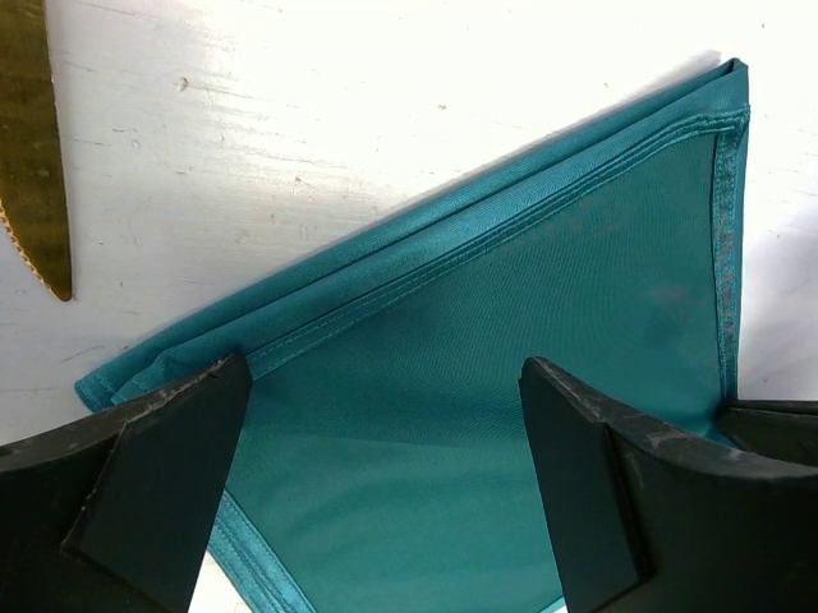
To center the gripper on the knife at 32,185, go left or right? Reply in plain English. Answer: To line up with the knife at 32,185, the gripper must shift left.
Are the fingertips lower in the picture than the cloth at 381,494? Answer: No.
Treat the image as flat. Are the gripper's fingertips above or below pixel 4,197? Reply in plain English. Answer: In the image, the gripper's fingertips are below pixel 4,197.
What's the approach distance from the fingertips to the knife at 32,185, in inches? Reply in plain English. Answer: Measured along the approach axis, the fingertips are short of the knife at 32,185 by 0.6 in.
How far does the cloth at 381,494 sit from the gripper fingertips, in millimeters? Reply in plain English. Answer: Measured at the fingertips, my distance to the cloth at 381,494 is 72 mm.
